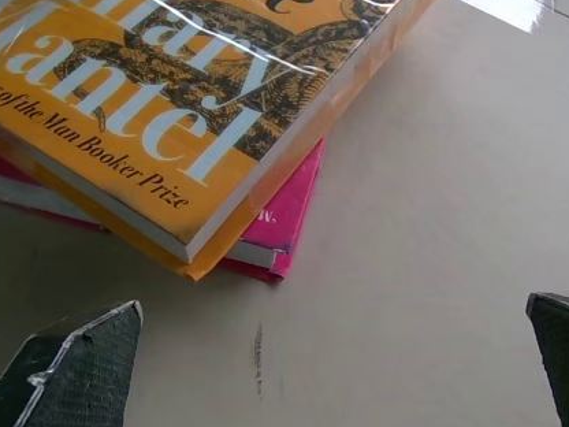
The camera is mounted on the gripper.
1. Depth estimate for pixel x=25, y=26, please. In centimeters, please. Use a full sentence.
The camera sees pixel x=25, y=26 at a depth of 19.1 cm.
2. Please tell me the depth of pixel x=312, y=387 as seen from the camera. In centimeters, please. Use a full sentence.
The camera is separated from pixel x=312, y=387 by 19.1 cm.
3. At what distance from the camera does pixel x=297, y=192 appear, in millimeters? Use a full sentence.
Along the camera's viewing axis, pixel x=297, y=192 is 207 mm out.
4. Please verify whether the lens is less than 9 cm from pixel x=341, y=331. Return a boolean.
False
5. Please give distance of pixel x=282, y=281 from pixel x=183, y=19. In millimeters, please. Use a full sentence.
Between pixel x=282, y=281 and pixel x=183, y=19, the distance is 104 mm.
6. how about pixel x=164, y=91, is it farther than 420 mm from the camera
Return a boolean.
False
